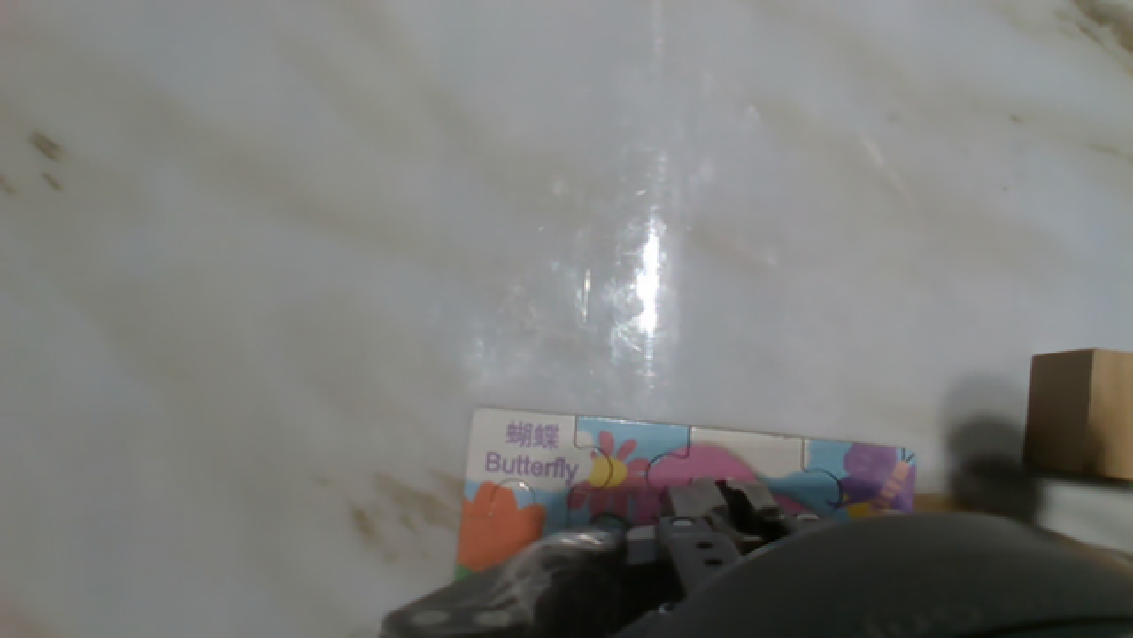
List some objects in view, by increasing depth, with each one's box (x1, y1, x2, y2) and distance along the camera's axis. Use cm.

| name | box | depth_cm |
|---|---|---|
| wooden block | [1025, 349, 1133, 480] | 19.3 |
| colorful butterfly jigsaw puzzle | [457, 409, 915, 574] | 21.9 |

